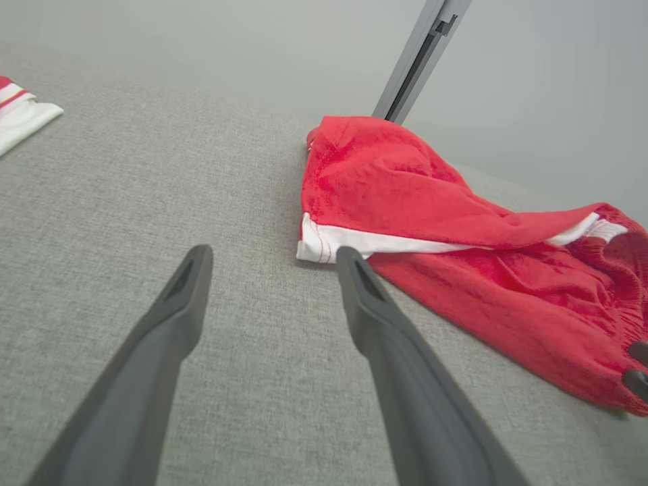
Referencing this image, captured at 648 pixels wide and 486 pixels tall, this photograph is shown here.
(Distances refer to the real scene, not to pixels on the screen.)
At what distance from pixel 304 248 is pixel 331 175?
0.048 m

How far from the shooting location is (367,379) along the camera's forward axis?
158 mm

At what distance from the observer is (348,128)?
0.698ft

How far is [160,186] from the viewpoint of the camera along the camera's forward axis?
7.73 inches

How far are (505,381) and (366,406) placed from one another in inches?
3.35

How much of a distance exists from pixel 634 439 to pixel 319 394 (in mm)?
184

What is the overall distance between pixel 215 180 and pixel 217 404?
0.143m

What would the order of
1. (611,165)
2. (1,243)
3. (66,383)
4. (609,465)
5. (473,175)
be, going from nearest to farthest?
(66,383), (1,243), (609,465), (473,175), (611,165)

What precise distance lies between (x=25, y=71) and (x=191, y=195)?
0.695ft

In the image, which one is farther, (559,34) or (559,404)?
(559,34)

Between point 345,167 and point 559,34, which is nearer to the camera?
point 345,167

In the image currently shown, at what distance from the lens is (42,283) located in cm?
13.1

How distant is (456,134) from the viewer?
2.484ft

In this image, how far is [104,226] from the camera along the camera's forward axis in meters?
0.162

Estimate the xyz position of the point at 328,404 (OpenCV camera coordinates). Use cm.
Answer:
(0.2, 6.9, 14.4)

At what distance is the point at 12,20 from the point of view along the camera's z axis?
51.7 cm

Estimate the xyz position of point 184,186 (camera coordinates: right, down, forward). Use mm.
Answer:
(-89, -36, 204)

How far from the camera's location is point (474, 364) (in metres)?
0.187

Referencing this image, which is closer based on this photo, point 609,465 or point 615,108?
point 609,465

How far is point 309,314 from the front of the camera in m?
0.170

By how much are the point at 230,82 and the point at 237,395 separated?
649 millimetres

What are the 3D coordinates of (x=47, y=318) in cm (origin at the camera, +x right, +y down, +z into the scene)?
(-11.3, 3.1, 12.3)

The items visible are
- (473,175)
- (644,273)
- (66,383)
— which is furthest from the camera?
(473,175)
